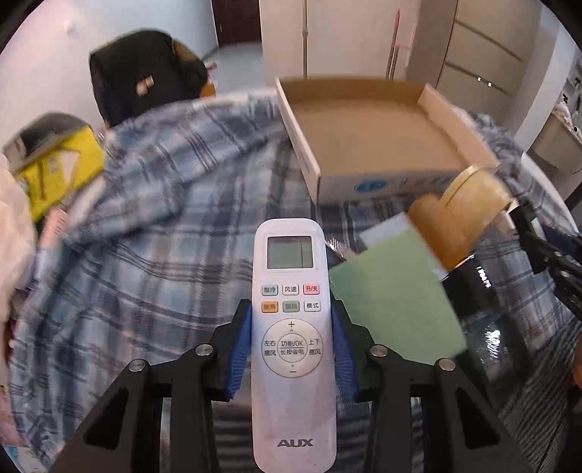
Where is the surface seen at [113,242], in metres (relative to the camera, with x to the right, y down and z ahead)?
(-0.169, 0.004, 0.175)

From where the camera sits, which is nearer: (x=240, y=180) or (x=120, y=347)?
(x=120, y=347)

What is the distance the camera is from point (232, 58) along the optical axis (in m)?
2.513

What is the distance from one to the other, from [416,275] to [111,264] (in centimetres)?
25.4

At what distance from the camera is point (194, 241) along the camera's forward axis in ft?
0.613

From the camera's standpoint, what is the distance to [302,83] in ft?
0.847

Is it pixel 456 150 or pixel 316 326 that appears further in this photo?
pixel 456 150

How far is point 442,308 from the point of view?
0.124 metres

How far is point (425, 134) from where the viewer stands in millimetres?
262

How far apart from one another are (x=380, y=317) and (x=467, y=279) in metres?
0.080

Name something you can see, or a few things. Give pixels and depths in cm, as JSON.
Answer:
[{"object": "white remote", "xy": [291, 331], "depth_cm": 10.2}]

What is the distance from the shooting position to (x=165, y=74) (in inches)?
33.83

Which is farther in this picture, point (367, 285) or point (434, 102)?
point (434, 102)

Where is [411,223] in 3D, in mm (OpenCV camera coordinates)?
(96, -11, 167)

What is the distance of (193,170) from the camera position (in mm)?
224

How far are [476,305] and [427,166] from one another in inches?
6.72

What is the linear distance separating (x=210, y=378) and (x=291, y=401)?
42mm

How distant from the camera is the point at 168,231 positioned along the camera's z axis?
0.192 metres
